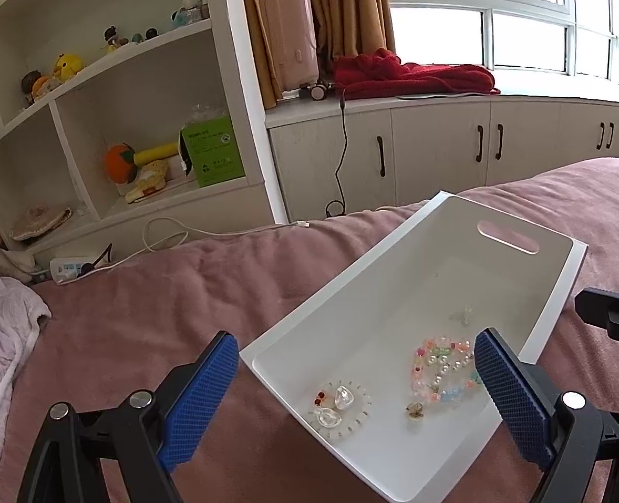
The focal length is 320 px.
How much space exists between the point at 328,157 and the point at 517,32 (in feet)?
4.682

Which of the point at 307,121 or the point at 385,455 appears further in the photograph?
the point at 307,121

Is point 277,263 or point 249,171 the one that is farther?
point 249,171

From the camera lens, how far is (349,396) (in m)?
0.289

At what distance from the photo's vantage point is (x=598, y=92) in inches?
35.64

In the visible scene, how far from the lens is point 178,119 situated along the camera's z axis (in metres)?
0.621

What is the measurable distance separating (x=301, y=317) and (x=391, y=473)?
6.32 inches

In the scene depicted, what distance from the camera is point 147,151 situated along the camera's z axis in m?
0.600

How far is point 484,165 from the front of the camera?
3.155 ft

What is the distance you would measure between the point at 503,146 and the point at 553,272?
85.3 cm

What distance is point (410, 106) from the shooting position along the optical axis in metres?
0.835

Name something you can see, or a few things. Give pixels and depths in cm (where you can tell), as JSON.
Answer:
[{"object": "colourful bead bracelet", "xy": [443, 370]}, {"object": "green box", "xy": [212, 152], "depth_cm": 54.0}, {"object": "white plastic bin", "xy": [550, 305], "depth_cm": 19.9}, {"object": "red blanket", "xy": [409, 76], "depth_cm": 86.7}, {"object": "small gold charm", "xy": [415, 410], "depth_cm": 26.3}]

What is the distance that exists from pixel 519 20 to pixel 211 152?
1.784 meters

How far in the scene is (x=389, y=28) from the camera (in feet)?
3.536

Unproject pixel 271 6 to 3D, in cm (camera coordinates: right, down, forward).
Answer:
(-14.2, -73.6, 76.9)

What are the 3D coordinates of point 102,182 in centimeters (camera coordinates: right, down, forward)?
(-46.6, -14.8, 60.0)

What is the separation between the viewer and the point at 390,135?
88.4 cm
